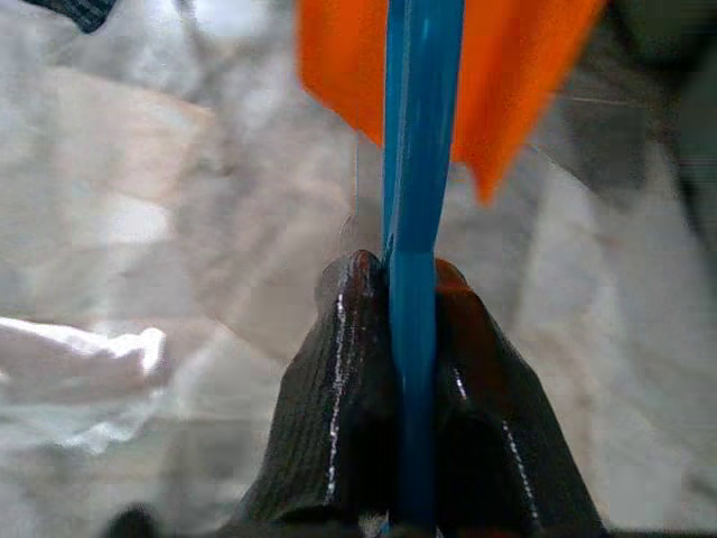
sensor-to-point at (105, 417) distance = 0.633 m
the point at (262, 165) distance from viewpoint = 0.791 m
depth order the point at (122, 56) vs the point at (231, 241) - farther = The point at (122, 56)
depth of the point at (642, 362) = 0.735 m
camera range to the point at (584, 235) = 0.785 m
